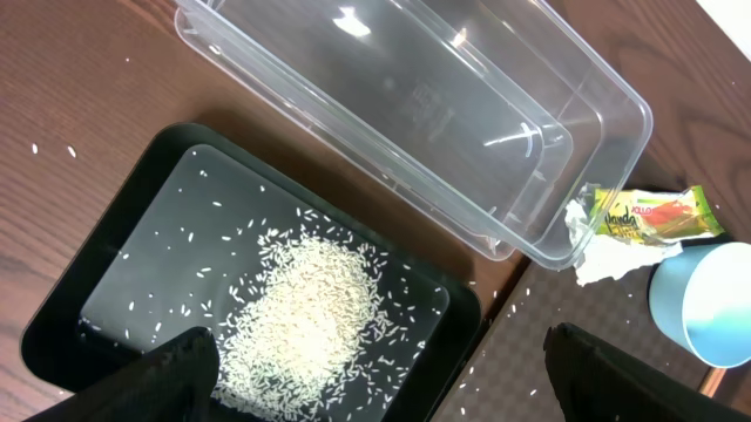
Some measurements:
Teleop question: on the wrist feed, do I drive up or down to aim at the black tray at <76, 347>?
Down, as the camera sees it.
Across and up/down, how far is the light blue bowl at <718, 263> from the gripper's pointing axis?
Move the gripper 34.3 cm right and 14.1 cm down.
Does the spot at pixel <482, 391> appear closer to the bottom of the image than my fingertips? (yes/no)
Yes.
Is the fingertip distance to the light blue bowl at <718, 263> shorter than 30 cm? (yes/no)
No.
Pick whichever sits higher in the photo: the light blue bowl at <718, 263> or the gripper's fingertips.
The light blue bowl at <718, 263> is higher in the photo.
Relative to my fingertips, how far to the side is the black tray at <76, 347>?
Should be 21.1 cm left.
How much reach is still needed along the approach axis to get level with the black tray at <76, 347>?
Estimated 12.4 cm.
